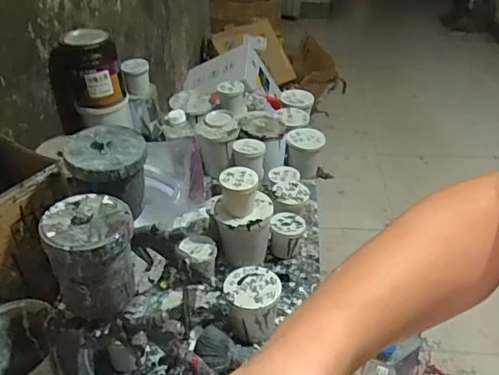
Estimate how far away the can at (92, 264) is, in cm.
57.6
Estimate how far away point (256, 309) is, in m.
0.779
